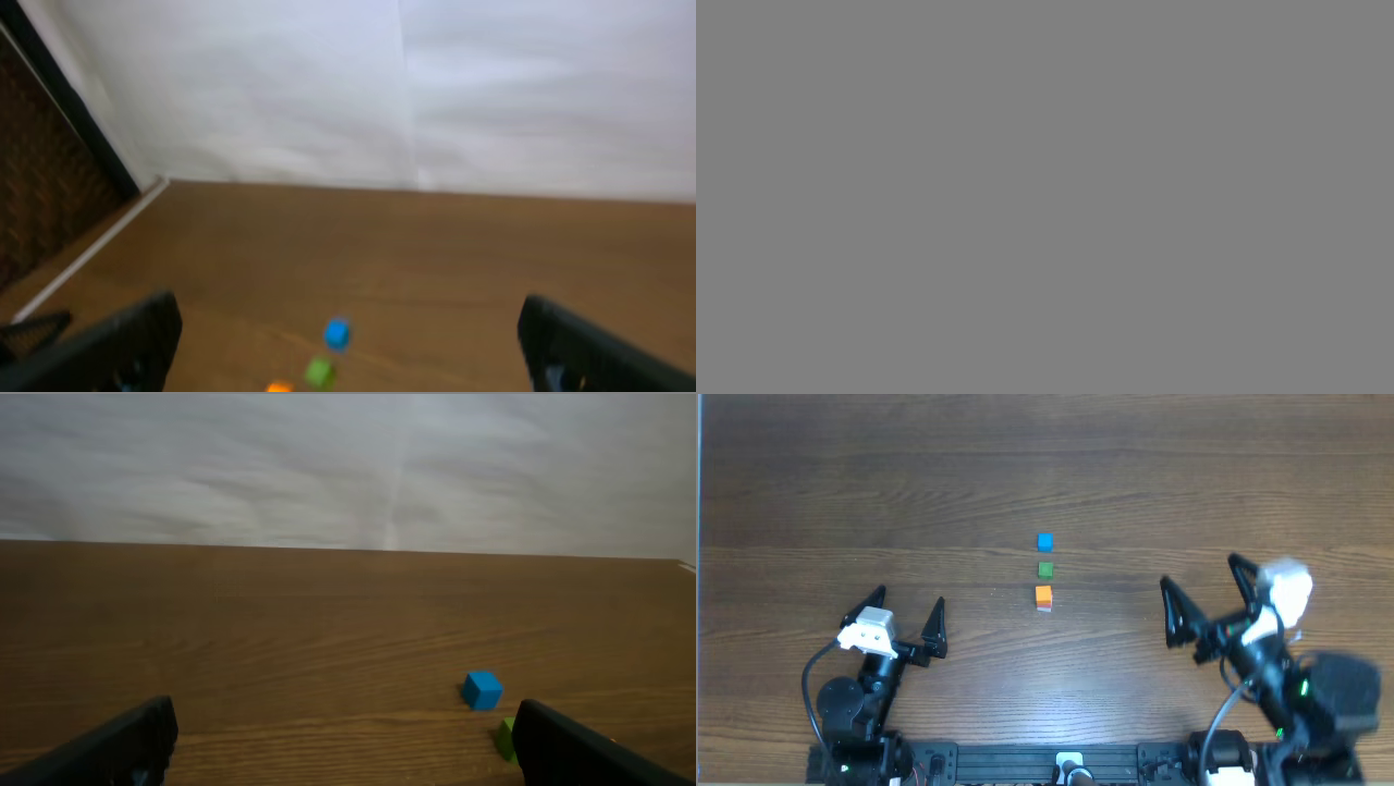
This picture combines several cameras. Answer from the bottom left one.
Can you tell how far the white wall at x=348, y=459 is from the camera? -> approximately 23.1 in
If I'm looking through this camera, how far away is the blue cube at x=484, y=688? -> approximately 13.4 in
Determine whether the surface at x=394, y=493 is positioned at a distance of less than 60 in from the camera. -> yes
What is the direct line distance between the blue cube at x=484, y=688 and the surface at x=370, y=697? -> approximately 4.4 in
